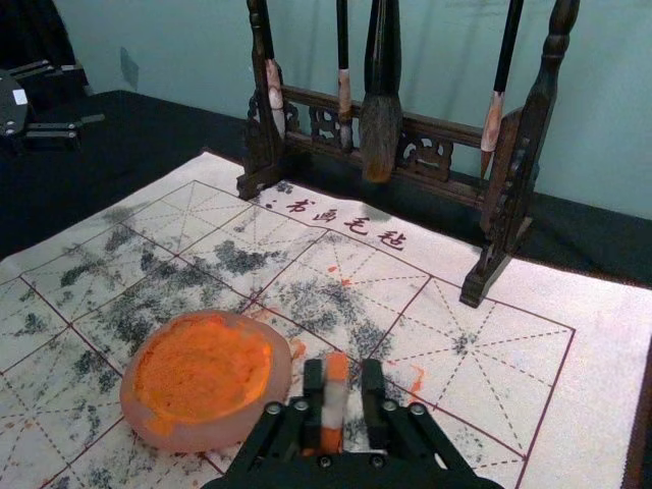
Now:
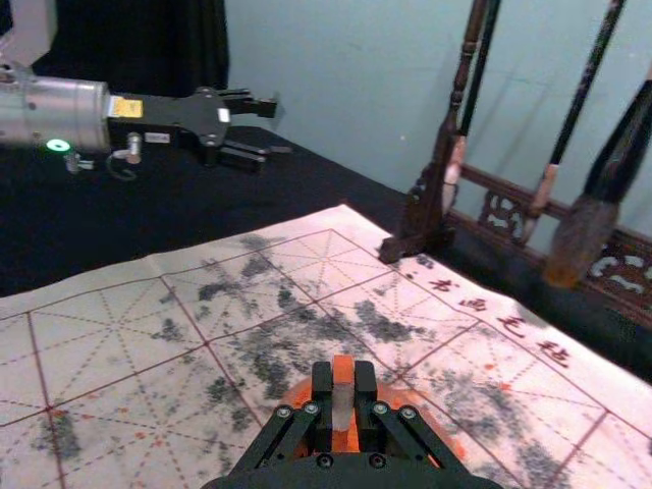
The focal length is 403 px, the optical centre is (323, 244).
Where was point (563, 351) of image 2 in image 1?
[401, 236]
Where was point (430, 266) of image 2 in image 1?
[289, 191]
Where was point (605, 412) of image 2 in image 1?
[429, 277]
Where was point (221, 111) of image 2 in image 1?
[17, 93]
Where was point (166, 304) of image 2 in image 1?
[27, 300]
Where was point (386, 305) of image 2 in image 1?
[245, 239]
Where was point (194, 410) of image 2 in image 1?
[62, 387]
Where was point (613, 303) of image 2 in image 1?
[422, 183]
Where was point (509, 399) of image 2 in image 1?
[348, 292]
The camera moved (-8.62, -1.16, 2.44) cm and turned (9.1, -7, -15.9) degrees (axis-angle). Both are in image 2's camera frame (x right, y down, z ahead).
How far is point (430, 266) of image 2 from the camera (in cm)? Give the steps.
In image 1: (289, 191)
Lens distortion: small
Without the rotation = (289, 191) rotated by (-9.1, 7, 15.9) degrees = (345, 254)
Disparity in x = 345 - 430 = -85 px
Pixels from centre = 345 - 323 = 22 px
Depth = (focal length * move right - pixels from centre * move ahead) / disparity = (403 * (-8.62) - 22 * 2.44) / (-85) = (-3473.86 - 53.68) / (-85) = -3527.54 / (-85) = 41.5 cm
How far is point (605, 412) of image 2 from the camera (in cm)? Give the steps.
In image 1: (429, 277)
Lens distortion: small
Without the rotation = (429, 277) rotated by (-9.1, 7, 15.9) degrees = (464, 382)
Disparity in x = 464 - 605 = -141 px
Pixels from centre = 464 - 323 = 141 px
Depth = (focal length * move right - pixels from centre * move ahead) / disparity = (403 * (-8.62) - 141 * 2.44) / (-141) = (-3473.86 - 344.04) / (-141) = -3817.9 / (-141) = 27.1 cm
